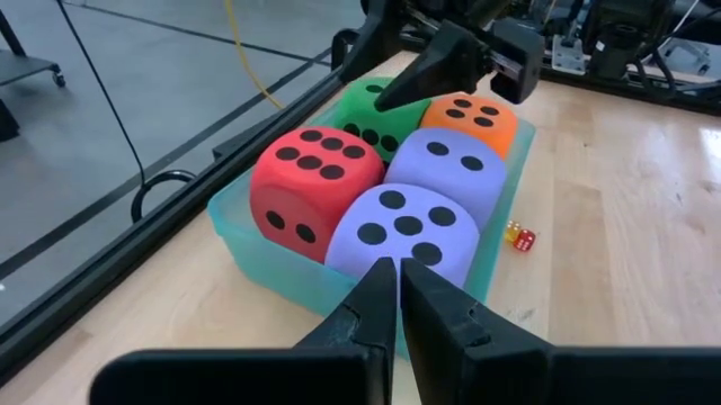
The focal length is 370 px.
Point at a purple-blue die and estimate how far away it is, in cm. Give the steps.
Location: (401, 221)
Edge pixels: (337, 227), (478, 239)
Size in the image = √((478 − 337)² + (239 − 227)²) = 142 px
Real size ≈ 8.1 cm
Distance = focal length × real size ÷ size in the image = 370 × 8.1 ÷ 142 = 21.1 cm
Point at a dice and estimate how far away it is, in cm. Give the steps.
Location: (477, 116)
Edge pixels: (432, 103), (514, 136)
Size in the image = √((514 − 432)² + (136 − 103)²) = 88 px
Real size ≈ 7.3 cm
Distance = focal length × real size ÷ size in the image = 370 × 7.3 ÷ 88 = 30.7 cm
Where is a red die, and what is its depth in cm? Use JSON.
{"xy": [319, 167], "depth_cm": 24.2}
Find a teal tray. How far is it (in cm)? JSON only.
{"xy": [311, 285], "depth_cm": 22.9}
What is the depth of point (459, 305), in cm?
7.4
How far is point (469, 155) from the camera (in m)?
0.259
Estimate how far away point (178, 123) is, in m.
1.959
